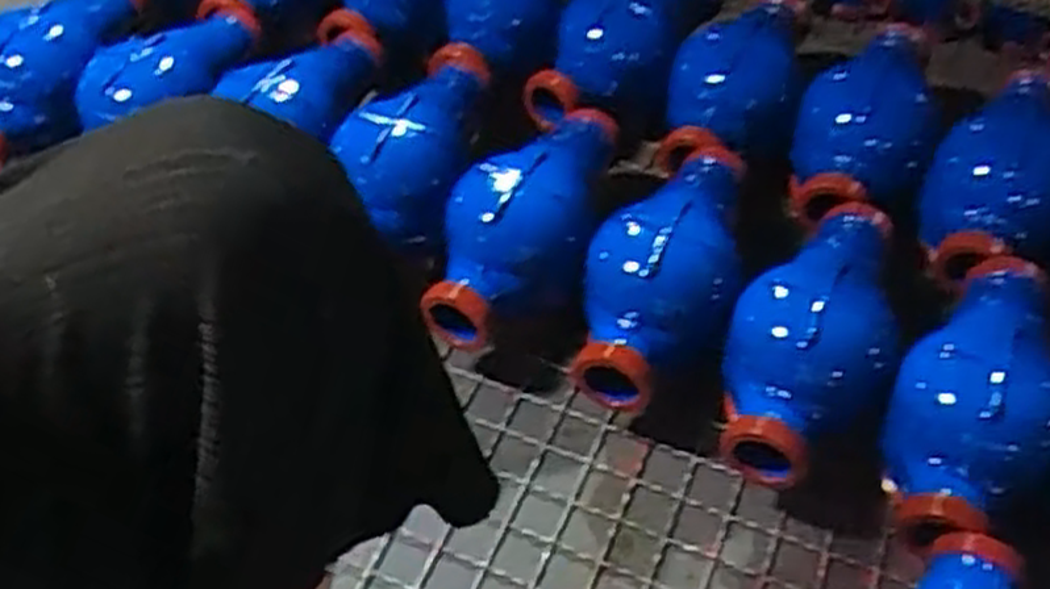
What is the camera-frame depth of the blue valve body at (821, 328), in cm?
76.2
